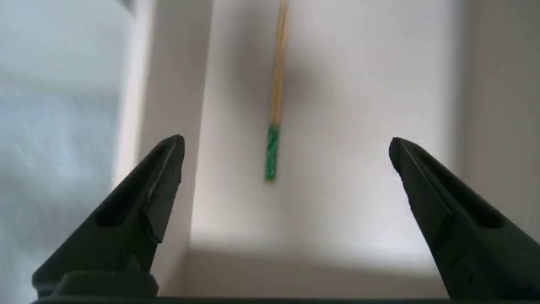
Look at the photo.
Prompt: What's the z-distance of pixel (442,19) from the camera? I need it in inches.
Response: 14.0 inches.

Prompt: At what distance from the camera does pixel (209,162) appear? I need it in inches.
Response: 13.5 inches.

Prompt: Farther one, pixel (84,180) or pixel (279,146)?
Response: Pixel (84,180).

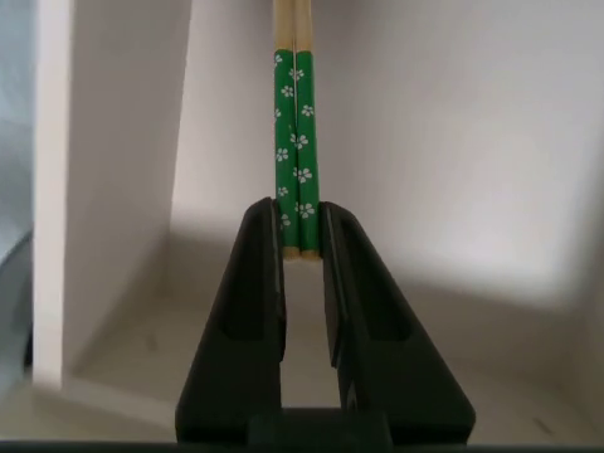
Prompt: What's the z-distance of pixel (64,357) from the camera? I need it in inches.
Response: 9.1 inches.

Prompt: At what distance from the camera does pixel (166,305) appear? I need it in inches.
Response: 13.0 inches.

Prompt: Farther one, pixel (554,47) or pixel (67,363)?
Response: Pixel (554,47).

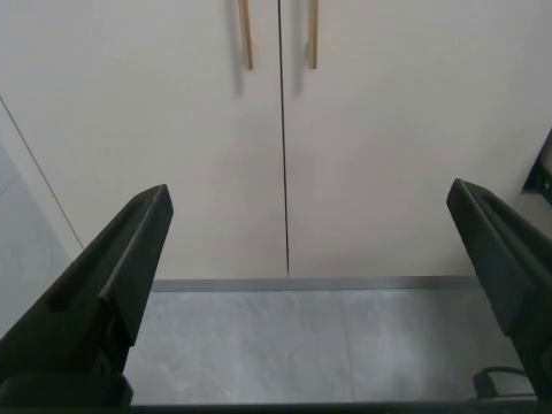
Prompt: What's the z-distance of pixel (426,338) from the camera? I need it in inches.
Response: 30.8 inches.

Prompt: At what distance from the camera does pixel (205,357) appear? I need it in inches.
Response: 30.6 inches.

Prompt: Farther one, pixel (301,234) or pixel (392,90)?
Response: Pixel (301,234).

